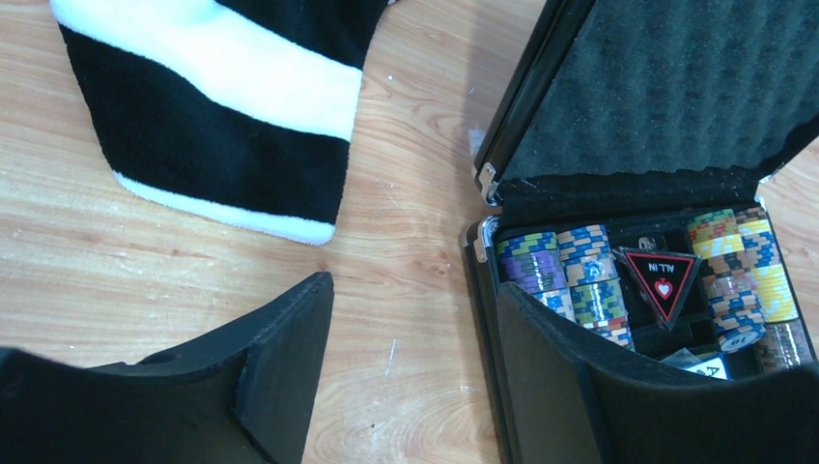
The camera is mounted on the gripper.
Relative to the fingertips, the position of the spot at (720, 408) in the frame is lower.
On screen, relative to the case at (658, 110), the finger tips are lower.
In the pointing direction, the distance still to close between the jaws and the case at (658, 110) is 0.146m.
